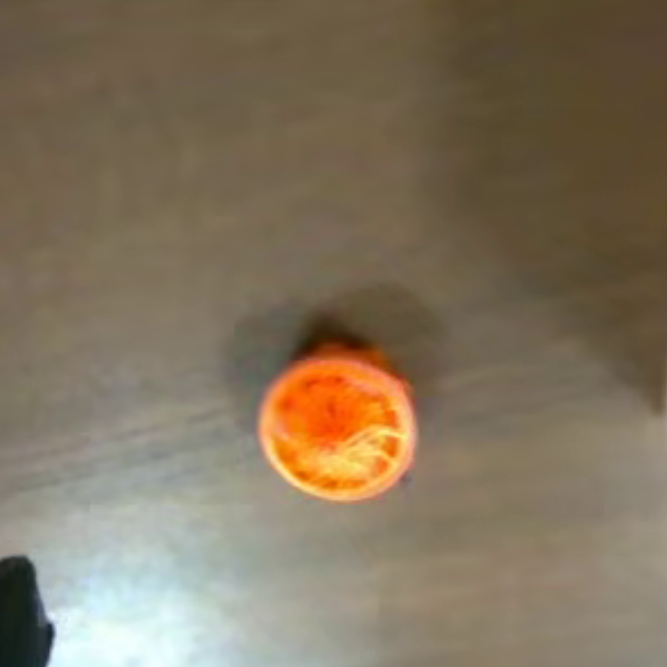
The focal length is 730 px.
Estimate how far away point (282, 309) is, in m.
0.256
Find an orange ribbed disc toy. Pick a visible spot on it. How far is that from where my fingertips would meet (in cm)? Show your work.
Where the fingertips would meet: pixel (375, 594), depth ≈ 9.5 cm
Orange ribbed disc toy: pixel (336, 415), depth ≈ 23.9 cm
Forward = object depth - fingertip depth = 23.9 - 9.5 = 14.4 cm
Right of the fingertips ≈ -1.4 cm
Down from the fingertips ≈ -0.8 cm
Distance = √(forward² + right² + down²) = √(14.4² + (-1.4)² + (-0.8)²) = 14.5 cm
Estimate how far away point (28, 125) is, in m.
0.239
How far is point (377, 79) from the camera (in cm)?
22.9
